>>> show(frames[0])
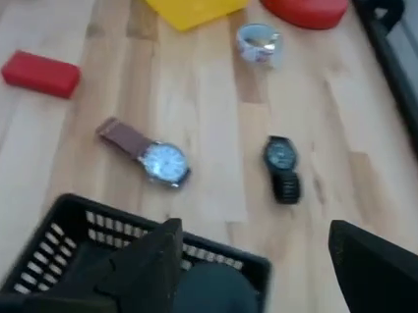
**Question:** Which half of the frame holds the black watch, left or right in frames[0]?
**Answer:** right

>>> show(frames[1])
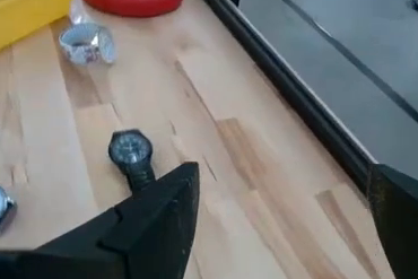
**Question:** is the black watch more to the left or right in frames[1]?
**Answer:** left

